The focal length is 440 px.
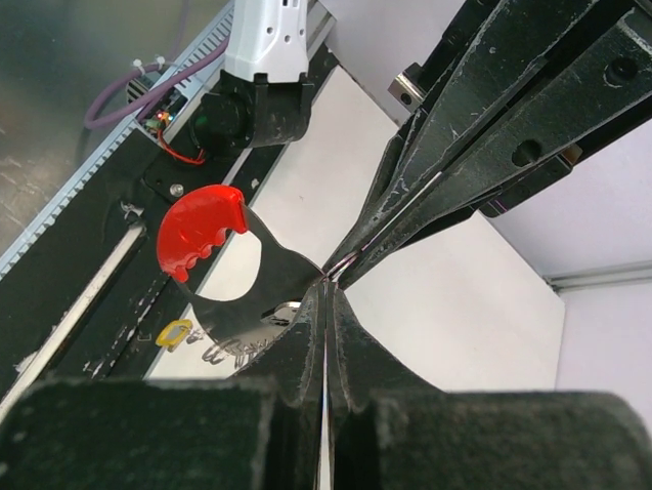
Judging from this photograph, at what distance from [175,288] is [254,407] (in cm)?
46.0

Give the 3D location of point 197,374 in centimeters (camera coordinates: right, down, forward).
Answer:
(-13.4, 13.5, 46.0)

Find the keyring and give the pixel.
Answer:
[199,231]

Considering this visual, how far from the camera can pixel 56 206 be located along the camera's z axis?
1.336 ft

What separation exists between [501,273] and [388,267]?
0.967 ft

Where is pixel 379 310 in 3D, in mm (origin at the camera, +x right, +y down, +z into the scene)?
(75, 92, 624)

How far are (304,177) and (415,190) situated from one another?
450 millimetres

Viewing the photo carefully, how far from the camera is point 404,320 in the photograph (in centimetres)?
65.2

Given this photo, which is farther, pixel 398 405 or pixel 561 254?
pixel 561 254

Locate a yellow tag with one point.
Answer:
[174, 332]

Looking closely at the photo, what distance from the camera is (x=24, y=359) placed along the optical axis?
370 millimetres

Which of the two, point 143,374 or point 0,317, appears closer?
point 0,317

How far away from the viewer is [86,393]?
0.033 metres

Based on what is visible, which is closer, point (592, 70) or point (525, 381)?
point (592, 70)

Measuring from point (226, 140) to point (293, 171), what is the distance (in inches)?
5.59

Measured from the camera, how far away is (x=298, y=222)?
57.2 cm

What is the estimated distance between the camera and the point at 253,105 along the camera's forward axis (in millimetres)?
387

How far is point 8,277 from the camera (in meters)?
0.374

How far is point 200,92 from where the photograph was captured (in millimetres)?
516
